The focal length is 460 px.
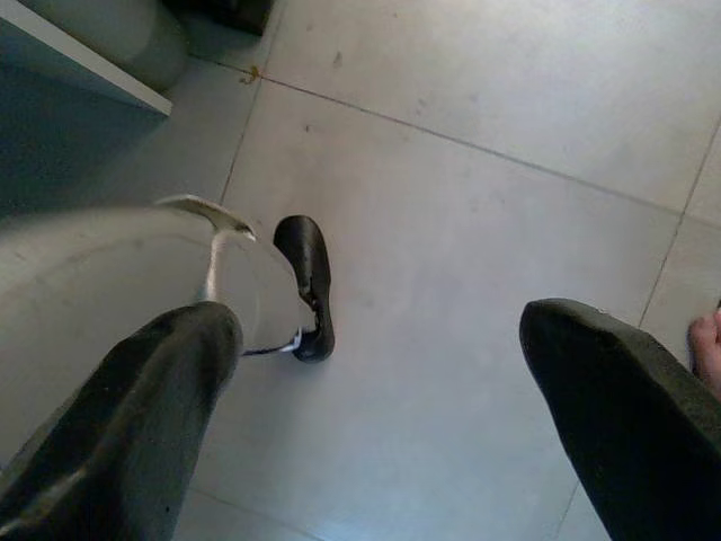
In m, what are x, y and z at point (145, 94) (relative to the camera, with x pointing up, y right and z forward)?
(0.219, -0.270, 0.572)

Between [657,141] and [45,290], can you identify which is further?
[657,141]

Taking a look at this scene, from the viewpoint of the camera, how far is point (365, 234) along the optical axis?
2.014 ft

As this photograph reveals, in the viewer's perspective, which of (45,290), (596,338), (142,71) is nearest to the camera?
(596,338)

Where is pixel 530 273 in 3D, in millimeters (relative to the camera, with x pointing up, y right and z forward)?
(-9, 229, 607)

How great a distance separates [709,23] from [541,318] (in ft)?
2.310

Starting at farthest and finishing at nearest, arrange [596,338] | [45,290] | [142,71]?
[142,71], [45,290], [596,338]

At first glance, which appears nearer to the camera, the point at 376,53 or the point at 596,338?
the point at 596,338

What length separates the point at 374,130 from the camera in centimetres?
60.3

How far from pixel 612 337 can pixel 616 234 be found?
60.9 cm

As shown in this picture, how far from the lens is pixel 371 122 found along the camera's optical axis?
1.979 ft

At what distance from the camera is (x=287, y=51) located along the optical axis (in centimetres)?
60.3

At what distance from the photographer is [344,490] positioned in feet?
2.130

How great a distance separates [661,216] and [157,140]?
0.688m

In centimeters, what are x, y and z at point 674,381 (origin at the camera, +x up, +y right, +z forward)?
(-1.6, 4.5, 6.5)

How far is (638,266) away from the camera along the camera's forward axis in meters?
0.601

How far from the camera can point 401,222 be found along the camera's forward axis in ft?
2.001

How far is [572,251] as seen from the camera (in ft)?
1.978

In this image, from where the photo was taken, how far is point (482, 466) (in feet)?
2.088

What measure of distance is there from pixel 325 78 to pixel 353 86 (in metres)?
0.039

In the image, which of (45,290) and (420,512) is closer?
(45,290)

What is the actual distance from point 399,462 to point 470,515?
13.0 centimetres

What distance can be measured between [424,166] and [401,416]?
34.5cm
